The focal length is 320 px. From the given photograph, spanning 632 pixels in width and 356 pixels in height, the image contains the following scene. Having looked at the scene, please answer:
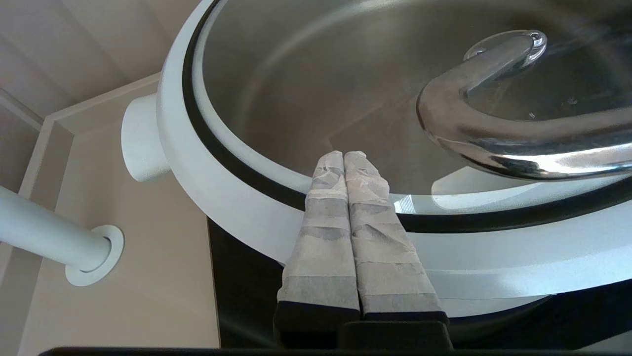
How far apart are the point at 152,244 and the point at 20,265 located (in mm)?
120

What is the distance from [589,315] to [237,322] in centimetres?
22.4

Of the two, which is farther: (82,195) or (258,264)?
(82,195)

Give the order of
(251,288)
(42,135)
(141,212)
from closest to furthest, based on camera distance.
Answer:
(251,288), (141,212), (42,135)

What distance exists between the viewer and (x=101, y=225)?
310 mm

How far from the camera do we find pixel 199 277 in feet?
0.85

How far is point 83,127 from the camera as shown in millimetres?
396

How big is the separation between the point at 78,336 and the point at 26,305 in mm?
68

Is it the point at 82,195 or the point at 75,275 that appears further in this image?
the point at 82,195

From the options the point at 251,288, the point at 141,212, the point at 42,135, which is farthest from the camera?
the point at 42,135

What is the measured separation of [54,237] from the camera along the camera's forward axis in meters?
0.25

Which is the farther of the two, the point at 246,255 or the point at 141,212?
the point at 141,212

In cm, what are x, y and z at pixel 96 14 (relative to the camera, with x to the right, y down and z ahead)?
(-23.4, -17.8, 34.2)

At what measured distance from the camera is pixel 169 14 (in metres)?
0.36

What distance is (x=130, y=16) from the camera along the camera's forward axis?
35.2 cm

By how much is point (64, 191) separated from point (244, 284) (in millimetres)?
252

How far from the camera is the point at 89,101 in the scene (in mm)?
393

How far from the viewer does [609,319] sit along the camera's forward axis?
0.19m

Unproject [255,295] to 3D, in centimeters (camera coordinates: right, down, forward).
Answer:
(-4.5, 8.5, 24.0)

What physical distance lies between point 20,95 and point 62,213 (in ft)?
0.56

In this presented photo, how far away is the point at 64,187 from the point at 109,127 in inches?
3.31

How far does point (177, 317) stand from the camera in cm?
24.6

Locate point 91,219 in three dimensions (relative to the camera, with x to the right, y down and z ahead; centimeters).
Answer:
(-22.4, 3.7, 32.0)
